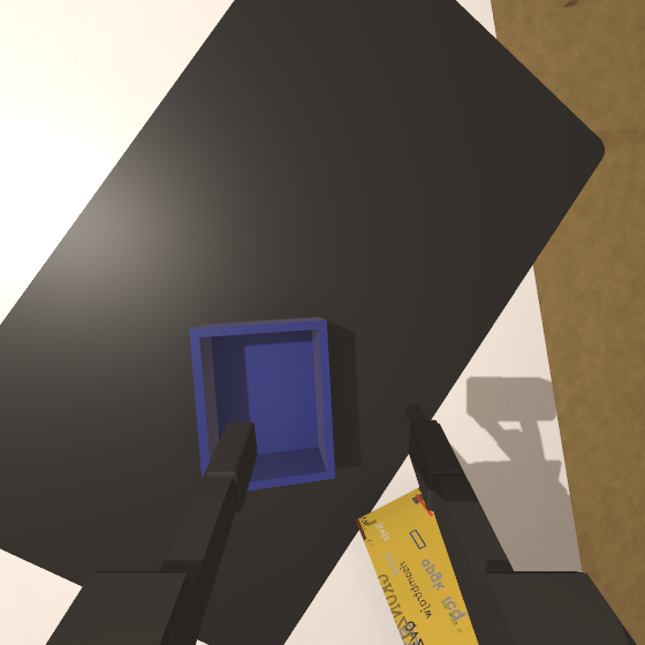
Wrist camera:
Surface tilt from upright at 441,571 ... 0°
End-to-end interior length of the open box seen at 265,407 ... 119 millimetres
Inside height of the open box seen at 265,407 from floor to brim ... 47 millimetres
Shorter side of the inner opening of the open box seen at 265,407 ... 92 millimetres
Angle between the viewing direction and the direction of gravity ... 10°
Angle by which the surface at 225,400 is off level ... 0°
